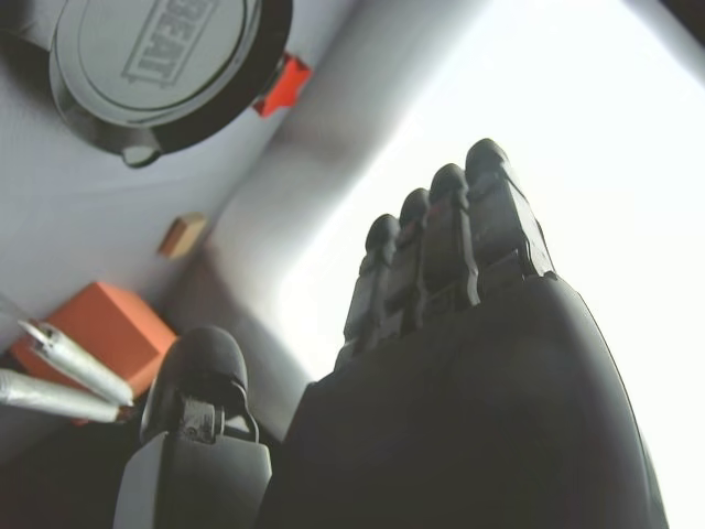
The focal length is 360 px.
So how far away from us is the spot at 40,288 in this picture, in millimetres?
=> 320 millimetres
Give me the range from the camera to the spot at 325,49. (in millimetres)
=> 369 millimetres
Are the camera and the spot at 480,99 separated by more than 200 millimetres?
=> Yes
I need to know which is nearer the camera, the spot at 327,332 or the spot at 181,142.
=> The spot at 181,142
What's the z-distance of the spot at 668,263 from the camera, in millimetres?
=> 402 millimetres
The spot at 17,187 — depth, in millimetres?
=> 221 millimetres
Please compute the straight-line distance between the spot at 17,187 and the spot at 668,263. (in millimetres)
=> 580 millimetres
